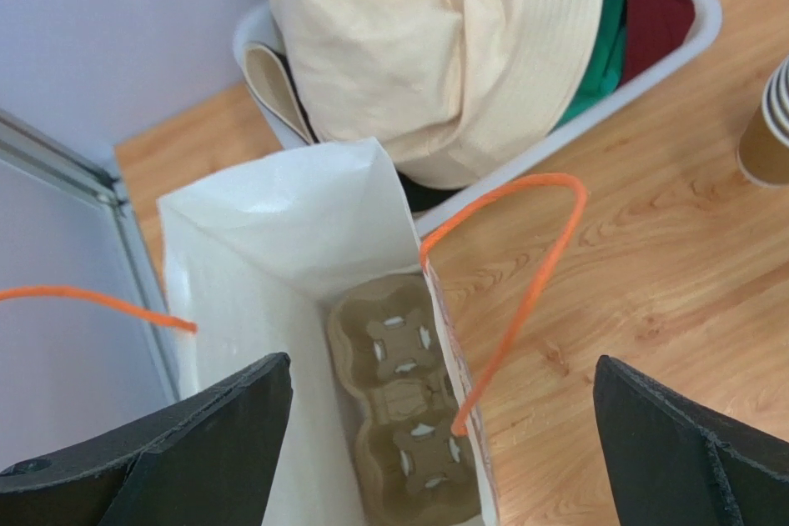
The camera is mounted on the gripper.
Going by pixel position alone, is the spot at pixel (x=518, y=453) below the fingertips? yes
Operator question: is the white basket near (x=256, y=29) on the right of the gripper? no
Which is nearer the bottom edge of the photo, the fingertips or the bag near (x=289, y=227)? the fingertips
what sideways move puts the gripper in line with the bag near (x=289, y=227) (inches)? 3.6 in left
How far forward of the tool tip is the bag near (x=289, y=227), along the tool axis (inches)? roughly 6.2 in
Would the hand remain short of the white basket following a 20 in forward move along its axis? no
